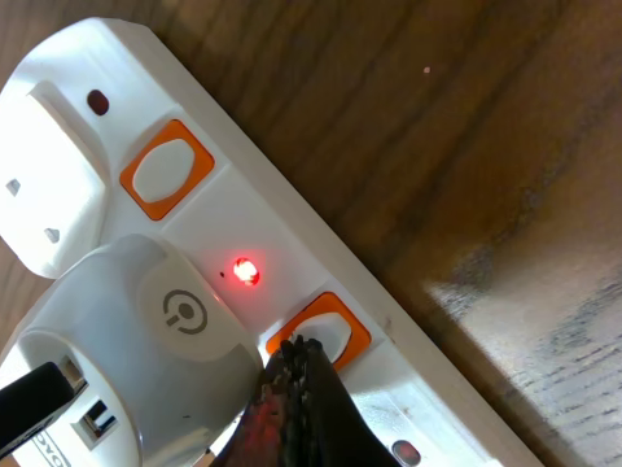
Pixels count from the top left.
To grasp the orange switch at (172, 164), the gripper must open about 2 centimeters.
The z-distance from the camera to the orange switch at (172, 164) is 10 centimeters.
